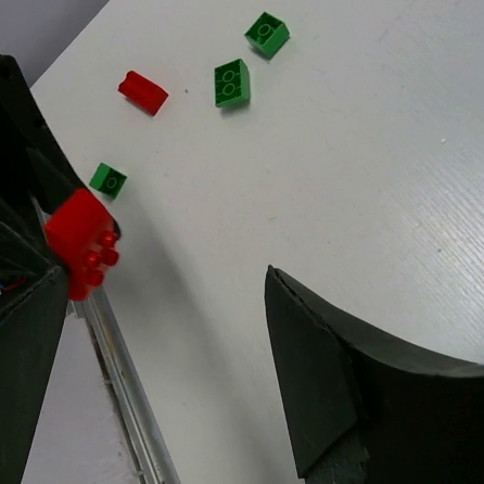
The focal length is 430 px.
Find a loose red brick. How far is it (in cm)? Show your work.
Location: (143, 91)
Edge pixels: (134, 104), (150, 80)
Size in pixels = √((150 − 134)² + (104 − 80)²) = 29 px
Real size ≈ 3.4 cm
Distance = focal length × real size / size in pixels = 430 × 3.4 / 29 = 50.4 cm
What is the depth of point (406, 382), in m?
0.058
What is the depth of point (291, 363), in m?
0.117
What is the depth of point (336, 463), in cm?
8.3
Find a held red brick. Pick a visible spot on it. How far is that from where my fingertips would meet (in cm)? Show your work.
Where the fingertips would meet: at (165, 277), depth ≈ 14.9 cm
Held red brick: at (84, 239), depth ≈ 21.7 cm
Forward = object depth − fingertip depth = 21.7 − 14.9 = 6.8 cm
Right of the fingertips ≈ -4.4 cm
Down from the fingertips ≈ -1.2 cm
Distance = √(forward² + right² + down²) = √(6.8² + (-4.4)² + (-1.2)²) = 8.2 cm
